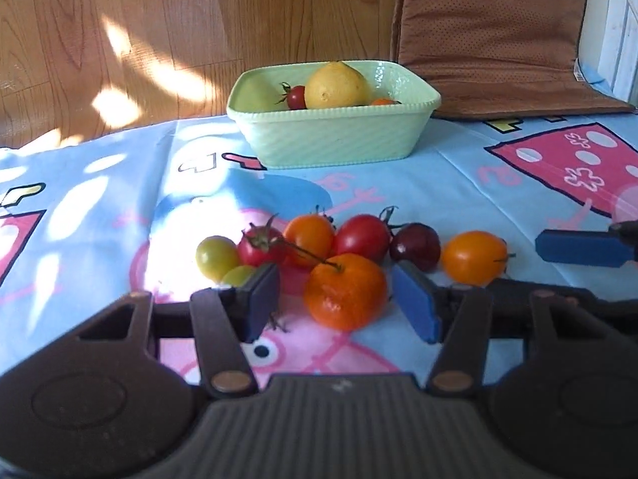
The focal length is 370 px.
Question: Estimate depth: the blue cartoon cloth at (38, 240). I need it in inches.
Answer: 8.2 in

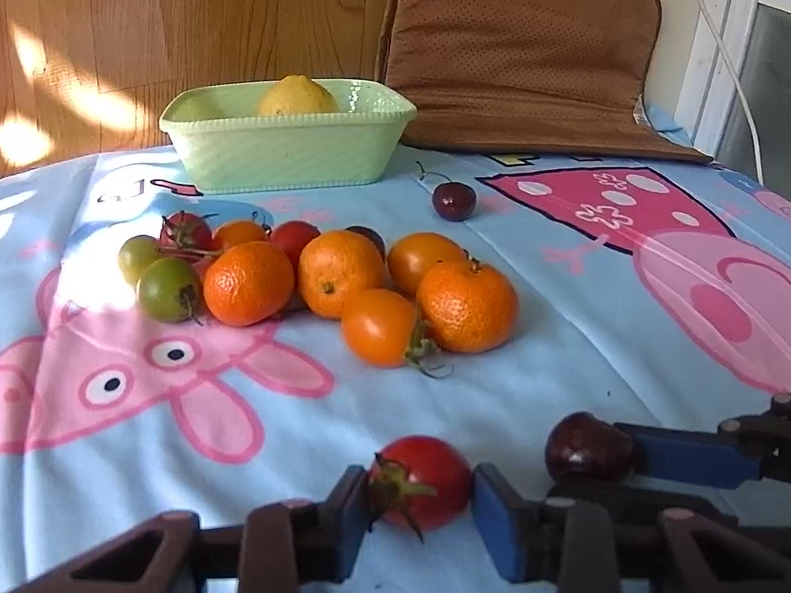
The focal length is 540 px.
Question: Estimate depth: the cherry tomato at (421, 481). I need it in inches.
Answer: 5.7 in

